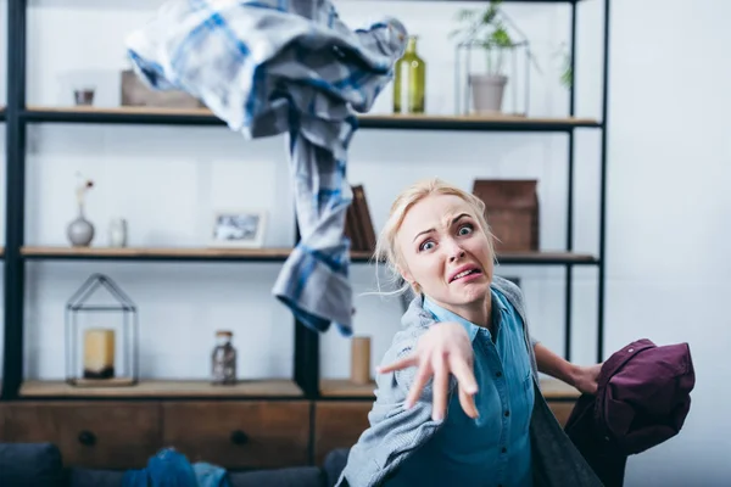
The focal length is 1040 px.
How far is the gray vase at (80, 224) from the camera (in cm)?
360.9
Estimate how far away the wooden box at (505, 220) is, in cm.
372.9
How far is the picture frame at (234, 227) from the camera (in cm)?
370.5
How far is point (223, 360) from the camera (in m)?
3.682
